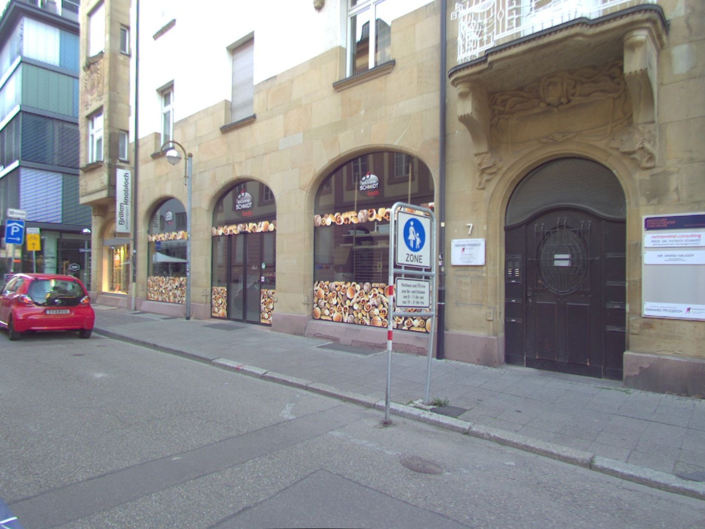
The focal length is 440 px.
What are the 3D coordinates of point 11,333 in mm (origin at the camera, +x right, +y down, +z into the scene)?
(-7320, 1441, 8946)

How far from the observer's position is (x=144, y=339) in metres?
9.31

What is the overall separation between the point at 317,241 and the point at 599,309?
5.38 meters

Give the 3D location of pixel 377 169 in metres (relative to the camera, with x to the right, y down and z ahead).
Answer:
(0.55, -2.13, 10.15)

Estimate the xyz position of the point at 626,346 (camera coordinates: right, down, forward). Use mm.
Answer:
(3502, 1026, 5922)

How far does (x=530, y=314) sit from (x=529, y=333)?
0.93 ft

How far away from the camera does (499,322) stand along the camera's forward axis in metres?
6.74

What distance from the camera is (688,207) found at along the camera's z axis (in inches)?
209

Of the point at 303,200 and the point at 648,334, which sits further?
the point at 303,200

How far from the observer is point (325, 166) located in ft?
29.8

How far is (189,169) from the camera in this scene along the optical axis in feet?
39.7

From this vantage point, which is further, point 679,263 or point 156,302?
point 156,302

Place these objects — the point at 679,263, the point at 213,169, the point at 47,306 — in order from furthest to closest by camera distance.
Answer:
the point at 213,169 → the point at 47,306 → the point at 679,263

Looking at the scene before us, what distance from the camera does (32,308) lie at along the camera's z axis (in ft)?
29.5

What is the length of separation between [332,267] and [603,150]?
5.69 metres

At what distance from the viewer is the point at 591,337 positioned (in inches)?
245

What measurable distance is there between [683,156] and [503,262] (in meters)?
2.43

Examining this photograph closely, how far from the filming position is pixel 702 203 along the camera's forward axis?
17.2ft

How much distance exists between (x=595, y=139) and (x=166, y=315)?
11.9m

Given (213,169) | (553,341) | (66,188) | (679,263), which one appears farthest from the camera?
(66,188)

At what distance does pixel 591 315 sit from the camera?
626cm

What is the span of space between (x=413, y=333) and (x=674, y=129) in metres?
4.48
